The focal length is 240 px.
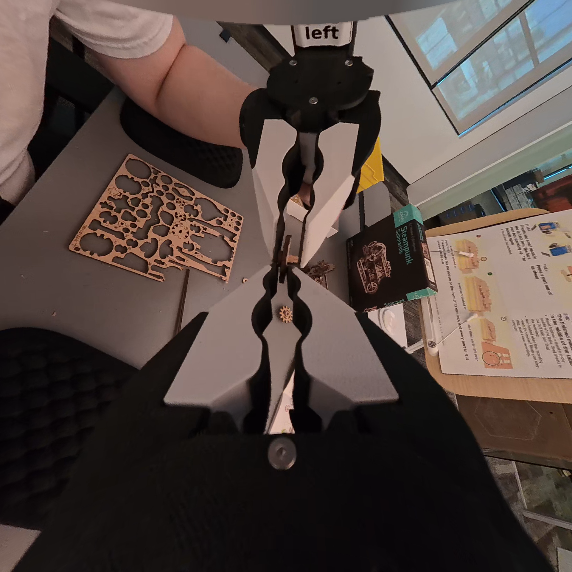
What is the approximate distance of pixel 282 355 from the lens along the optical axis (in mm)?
392

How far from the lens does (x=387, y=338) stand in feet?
0.273

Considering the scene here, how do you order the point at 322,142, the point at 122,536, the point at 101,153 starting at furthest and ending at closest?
1. the point at 101,153
2. the point at 322,142
3. the point at 122,536

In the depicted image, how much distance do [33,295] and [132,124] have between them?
0.261 metres

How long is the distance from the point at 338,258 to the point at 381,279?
12.0cm

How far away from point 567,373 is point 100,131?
721 millimetres

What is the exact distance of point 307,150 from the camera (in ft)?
0.629

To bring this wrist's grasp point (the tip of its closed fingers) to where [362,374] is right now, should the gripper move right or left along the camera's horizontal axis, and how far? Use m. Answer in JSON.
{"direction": "right", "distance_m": 0.024}

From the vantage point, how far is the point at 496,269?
1.432ft

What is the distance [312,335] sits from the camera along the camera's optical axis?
0.084 metres

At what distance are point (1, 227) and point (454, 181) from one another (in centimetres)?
377.8

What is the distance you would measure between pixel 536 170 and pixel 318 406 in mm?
4224

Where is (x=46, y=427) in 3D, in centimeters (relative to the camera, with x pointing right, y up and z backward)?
(-20.1, -11.9, -20.2)

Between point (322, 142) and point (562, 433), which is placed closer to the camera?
point (322, 142)

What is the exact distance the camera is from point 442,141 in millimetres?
2878

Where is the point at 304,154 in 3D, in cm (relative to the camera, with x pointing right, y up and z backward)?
(1.5, 10.6, -19.4)

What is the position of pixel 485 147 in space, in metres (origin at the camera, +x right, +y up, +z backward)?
(2.310, 1.602, -2.784)

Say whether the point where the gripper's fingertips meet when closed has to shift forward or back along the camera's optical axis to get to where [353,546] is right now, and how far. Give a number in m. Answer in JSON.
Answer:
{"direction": "back", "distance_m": 0.114}

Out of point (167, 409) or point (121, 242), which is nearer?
point (167, 409)

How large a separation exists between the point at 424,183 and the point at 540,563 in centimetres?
396.8

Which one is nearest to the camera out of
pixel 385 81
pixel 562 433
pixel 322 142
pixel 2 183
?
pixel 322 142

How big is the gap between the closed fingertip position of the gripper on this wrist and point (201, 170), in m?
0.321

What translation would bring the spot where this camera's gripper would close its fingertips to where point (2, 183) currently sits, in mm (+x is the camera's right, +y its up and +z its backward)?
(-302, 97, -104)

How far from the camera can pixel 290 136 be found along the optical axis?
16.1 cm

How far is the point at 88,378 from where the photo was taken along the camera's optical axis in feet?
0.744

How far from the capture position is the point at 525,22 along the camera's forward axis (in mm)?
2043

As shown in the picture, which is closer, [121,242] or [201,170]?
[121,242]
